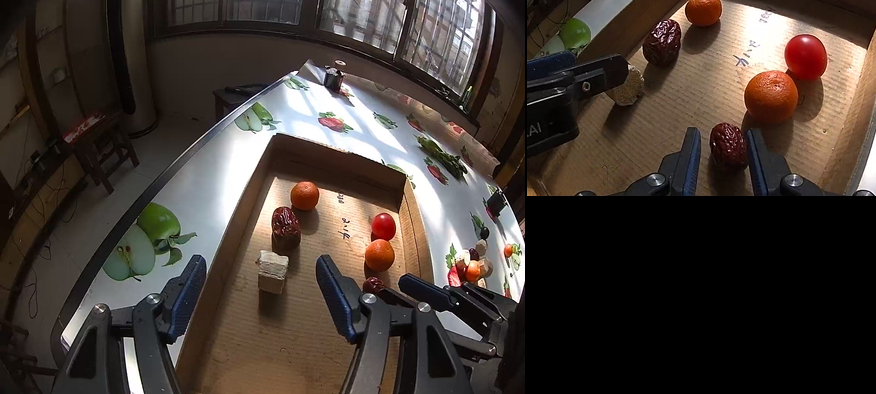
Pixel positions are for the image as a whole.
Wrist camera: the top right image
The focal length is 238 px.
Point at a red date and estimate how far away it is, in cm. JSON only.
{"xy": [729, 151], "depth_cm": 12.3}
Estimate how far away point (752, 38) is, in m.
0.19
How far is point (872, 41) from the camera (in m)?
0.16
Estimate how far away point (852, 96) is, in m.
0.15
